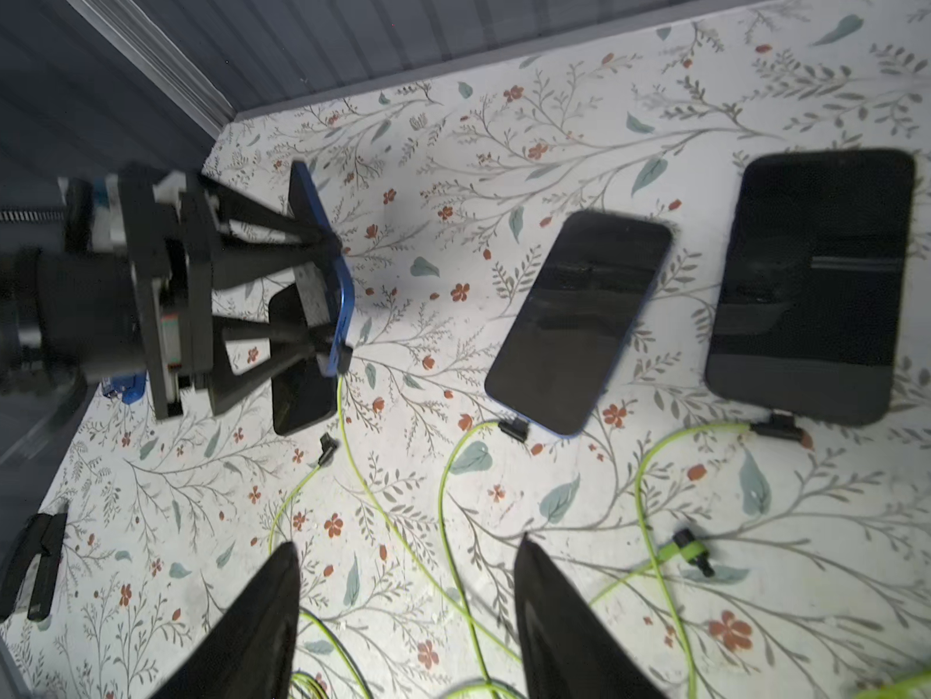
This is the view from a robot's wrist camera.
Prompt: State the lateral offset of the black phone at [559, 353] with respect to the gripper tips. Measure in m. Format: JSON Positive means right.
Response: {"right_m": 0.10}

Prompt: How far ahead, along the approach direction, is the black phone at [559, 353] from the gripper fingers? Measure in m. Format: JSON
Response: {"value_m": 0.17}

